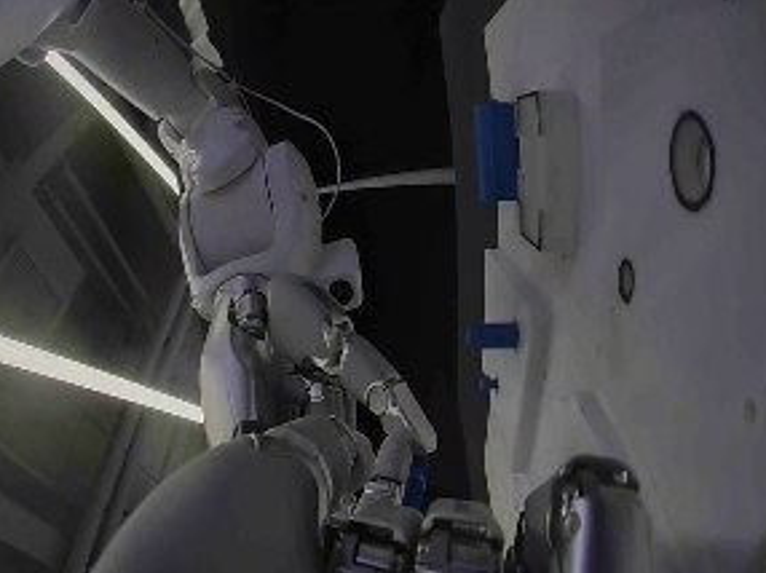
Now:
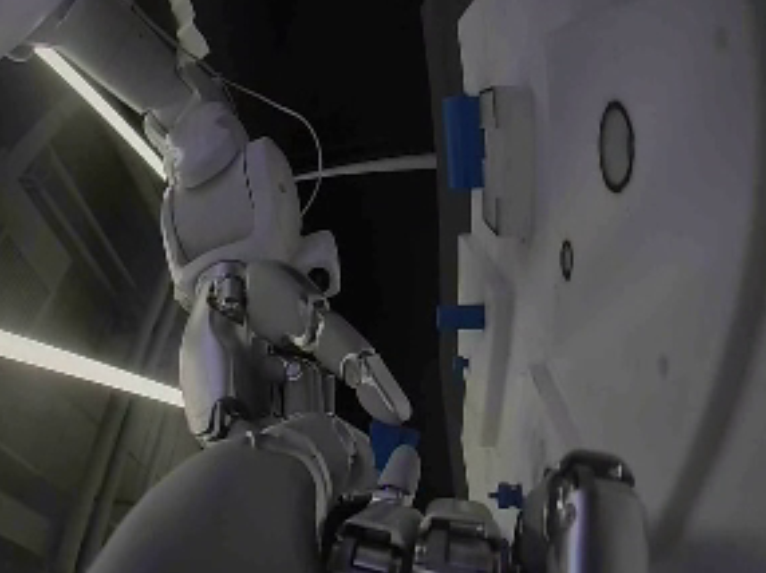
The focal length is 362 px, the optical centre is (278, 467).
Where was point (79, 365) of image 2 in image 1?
[90, 376]
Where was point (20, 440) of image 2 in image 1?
[30, 450]
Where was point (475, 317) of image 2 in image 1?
[506, 336]
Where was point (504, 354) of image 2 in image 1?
[540, 377]
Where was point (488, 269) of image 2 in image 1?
[521, 285]
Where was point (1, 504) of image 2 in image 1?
[10, 514]
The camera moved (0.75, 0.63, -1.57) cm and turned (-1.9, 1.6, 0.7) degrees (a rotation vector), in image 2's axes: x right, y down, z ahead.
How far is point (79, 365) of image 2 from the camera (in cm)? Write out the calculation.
Match in image 1: (90, 376)
Lens distortion: too large to triangulate
Depth by eye ≈ 162.7 cm
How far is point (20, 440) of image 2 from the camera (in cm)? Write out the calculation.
Match in image 1: (30, 450)
Lens distortion: too large to triangulate
Depth by eye ≈ 219.3 cm
